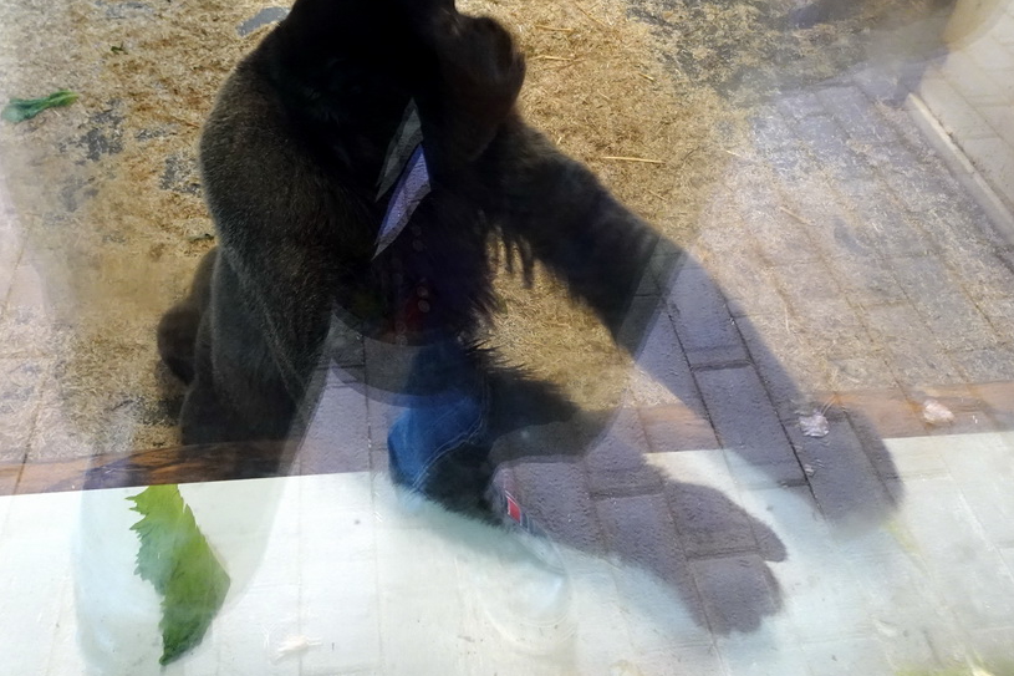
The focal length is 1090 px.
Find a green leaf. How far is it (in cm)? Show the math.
Pixel: (177, 568)
Edge pixels: (158, 487), (195, 645)
Size in the image = √((195 − 158)² + (645 − 487)²) = 162 px
Actual size ≈ 8.0 cm
Depth = focal length × actual size ÷ size in the image = 1090 × 8.0 ÷ 162 = 53.8 cm
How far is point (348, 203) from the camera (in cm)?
52.0
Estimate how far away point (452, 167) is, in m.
0.536
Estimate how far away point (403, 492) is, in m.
0.555
